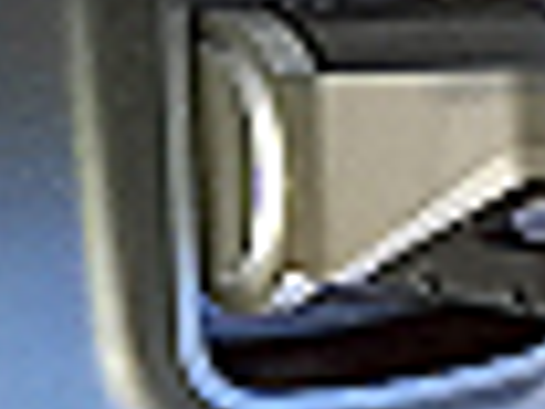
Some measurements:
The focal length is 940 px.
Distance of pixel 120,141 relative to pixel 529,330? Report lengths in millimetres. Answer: 223 mm
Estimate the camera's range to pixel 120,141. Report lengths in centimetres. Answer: 39.6 cm
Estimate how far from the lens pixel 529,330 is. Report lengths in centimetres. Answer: 49.7 cm
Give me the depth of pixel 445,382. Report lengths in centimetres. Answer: 46.1 cm
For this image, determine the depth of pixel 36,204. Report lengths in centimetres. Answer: 39.3 cm
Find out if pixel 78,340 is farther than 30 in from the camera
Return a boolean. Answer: false
